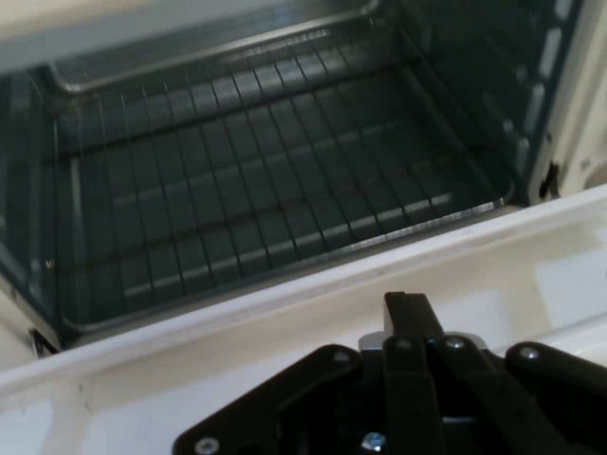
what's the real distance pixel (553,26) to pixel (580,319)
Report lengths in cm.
21.2 centimetres
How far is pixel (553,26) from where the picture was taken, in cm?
34.7 centimetres
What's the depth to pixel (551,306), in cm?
43.6 centimetres
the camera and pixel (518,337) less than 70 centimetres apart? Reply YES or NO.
YES
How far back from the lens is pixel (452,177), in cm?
49.6 centimetres
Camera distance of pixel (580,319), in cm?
42.6 centimetres
